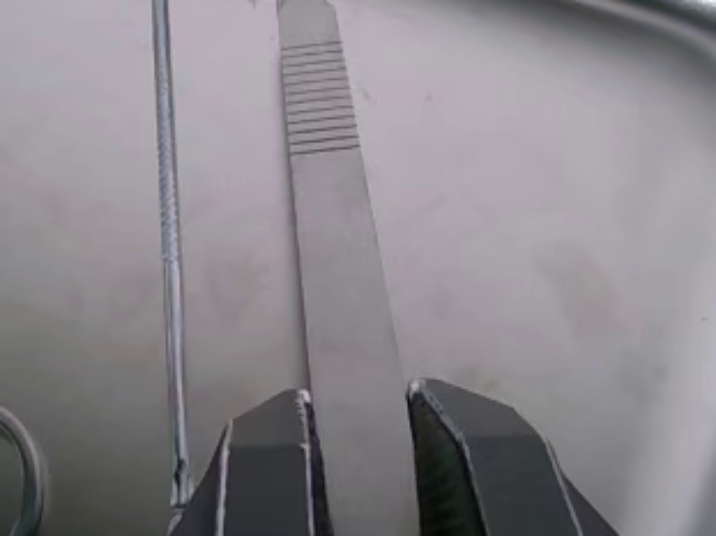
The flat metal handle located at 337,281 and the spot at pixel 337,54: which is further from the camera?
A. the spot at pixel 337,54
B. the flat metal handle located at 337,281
A
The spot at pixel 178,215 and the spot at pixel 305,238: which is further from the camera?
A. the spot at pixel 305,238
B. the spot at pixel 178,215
B
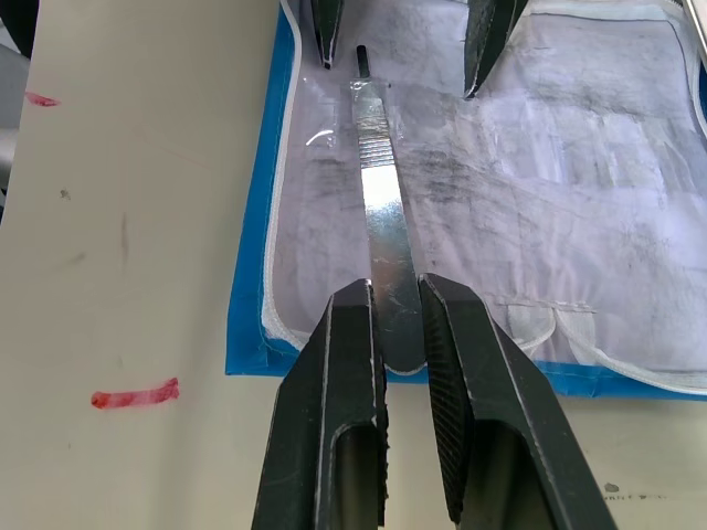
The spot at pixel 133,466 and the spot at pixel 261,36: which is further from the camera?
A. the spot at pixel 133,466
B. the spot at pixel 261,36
B
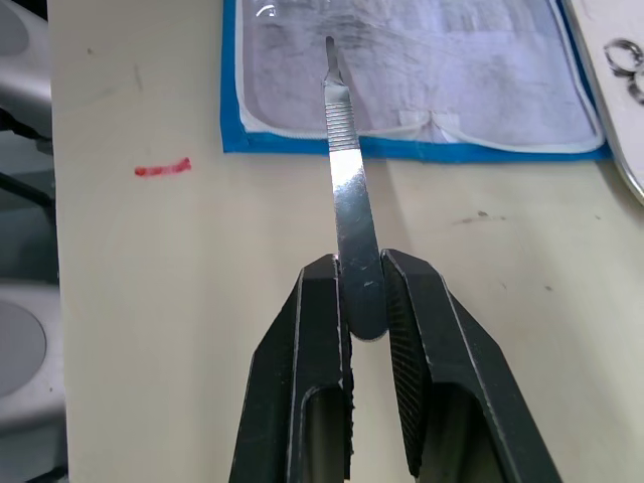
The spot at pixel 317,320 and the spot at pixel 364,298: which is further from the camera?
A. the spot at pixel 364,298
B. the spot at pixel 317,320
A
